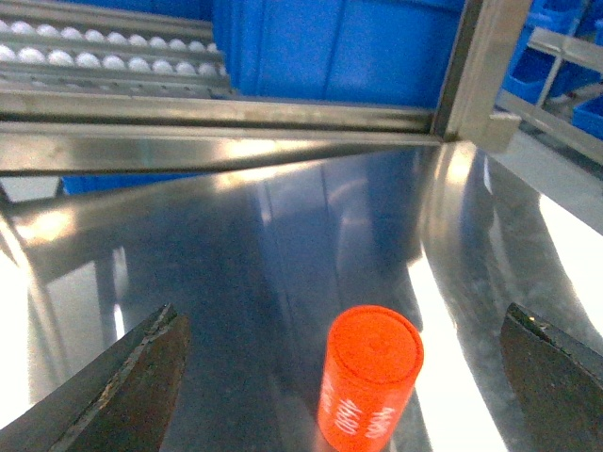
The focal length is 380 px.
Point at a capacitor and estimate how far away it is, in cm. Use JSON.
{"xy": [368, 382], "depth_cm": 17.5}
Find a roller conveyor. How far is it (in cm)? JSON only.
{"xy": [95, 61], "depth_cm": 62.4}
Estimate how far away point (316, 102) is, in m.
0.538
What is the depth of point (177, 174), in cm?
47.8
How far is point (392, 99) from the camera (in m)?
0.603
